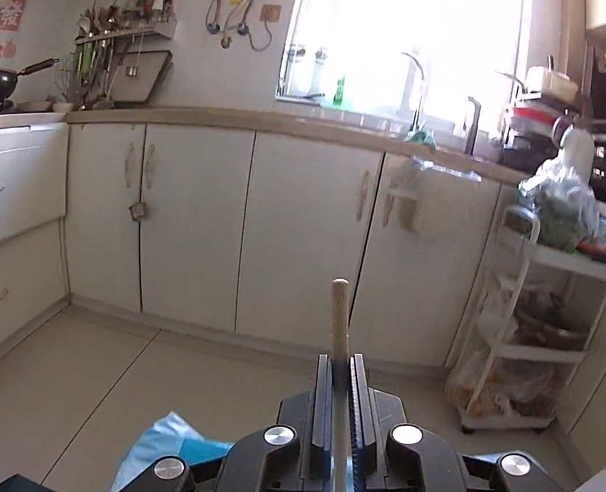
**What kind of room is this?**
A kitchen

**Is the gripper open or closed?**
The gripper is closed around a thin rod.

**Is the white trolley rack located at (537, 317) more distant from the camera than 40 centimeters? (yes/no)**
Yes

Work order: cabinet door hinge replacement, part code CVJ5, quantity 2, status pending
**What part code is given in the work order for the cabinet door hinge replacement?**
CVJ5

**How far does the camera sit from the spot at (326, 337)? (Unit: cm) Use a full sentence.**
The camera is separated from the spot at (326, 337) by 117.1 centimeters.

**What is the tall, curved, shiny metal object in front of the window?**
A faucet

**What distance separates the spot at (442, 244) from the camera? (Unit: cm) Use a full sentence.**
Along the camera's viewing axis, the spot at (442, 244) is 103.1 centimeters out.

